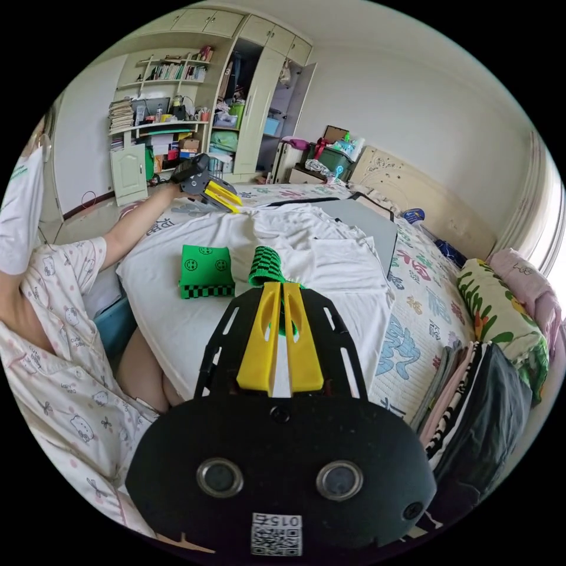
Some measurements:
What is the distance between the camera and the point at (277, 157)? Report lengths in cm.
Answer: 267
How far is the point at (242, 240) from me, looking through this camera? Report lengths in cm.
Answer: 54
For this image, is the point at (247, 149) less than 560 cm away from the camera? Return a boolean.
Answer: True
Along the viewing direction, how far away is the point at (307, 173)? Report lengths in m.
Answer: 2.29
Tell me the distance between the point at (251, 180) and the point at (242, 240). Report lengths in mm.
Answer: 3562
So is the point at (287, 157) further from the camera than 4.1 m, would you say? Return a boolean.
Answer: False
